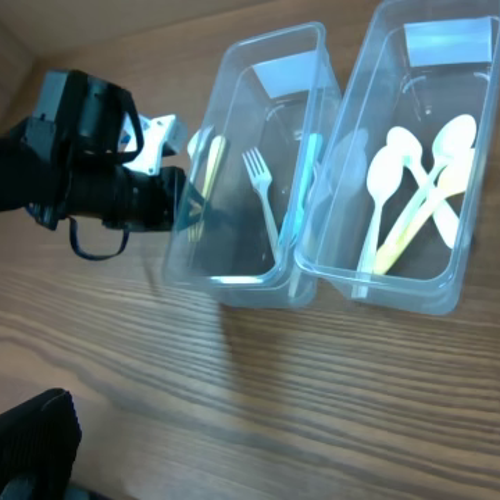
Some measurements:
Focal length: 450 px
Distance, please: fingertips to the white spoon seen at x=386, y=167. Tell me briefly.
About 41.2 centimeters.
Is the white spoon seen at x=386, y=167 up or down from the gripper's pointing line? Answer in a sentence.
It's down in the gripper's frame.
